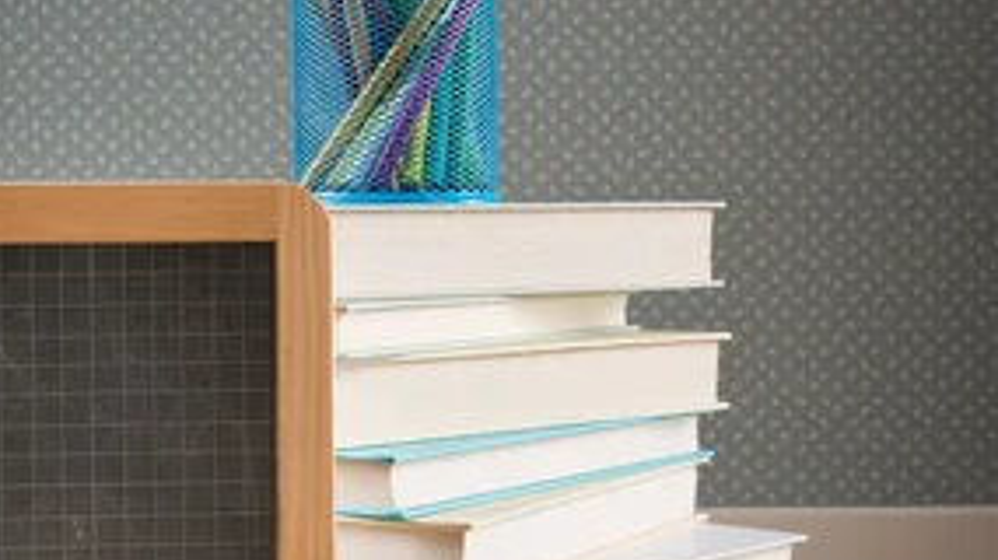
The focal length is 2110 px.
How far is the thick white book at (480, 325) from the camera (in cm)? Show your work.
Endpoints: (334, 333), (626, 312)
True span ≈ 16.0 cm
Span in the image = √((626 − 334)² + (333 − 312)²) = 293 px
Distance from the camera = focal length × true span / span in the image = 2110 × 16.0 / 293 = 115.2 cm
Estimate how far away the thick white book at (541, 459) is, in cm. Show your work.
Endpoints: (335, 485), (700, 446)
True span ≈ 19.5 cm
Span in the image = √((700 − 335)² + (485 − 446)²) = 367 px
Distance from the camera = focal length × true span / span in the image = 2110 × 19.5 / 367 = 112.1 cm
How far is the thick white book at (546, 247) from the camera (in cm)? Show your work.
Endpoints: (331, 257), (712, 242)
True span ≈ 21.4 cm
Span in the image = √((712 − 331)² + (257 − 242)²) = 381 px
Distance from the camera = focal length × true span / span in the image = 2110 × 21.4 / 381 = 118.5 cm
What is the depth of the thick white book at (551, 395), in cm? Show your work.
Endpoints: (334, 405), (719, 368)
True span ≈ 21.3 cm
Span in the image = √((719 − 334)² + (405 − 368)²) = 387 px
Distance from the camera = focal length × true span / span in the image = 2110 × 21.3 / 387 = 116.1 cm
